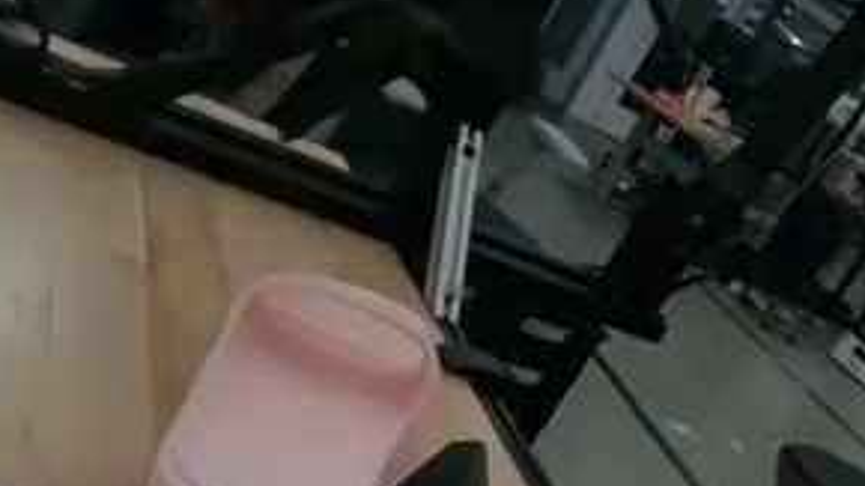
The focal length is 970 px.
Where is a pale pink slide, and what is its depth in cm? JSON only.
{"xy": [317, 377], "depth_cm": 47.1}
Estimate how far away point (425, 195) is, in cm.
75.8
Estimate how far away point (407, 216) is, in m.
0.77
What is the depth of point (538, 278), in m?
0.83
